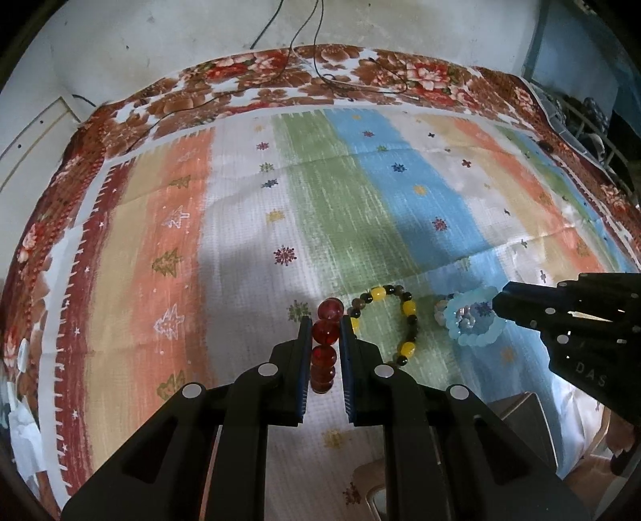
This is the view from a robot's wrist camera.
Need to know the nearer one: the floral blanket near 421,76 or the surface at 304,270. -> Going with the surface at 304,270.
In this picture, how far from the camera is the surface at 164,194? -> That's 301 millimetres.
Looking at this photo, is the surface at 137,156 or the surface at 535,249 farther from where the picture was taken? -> The surface at 137,156 lies farther out.
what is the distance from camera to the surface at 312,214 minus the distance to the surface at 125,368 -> 112 millimetres more distance.
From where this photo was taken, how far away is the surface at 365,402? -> Its depth is about 68 millimetres.
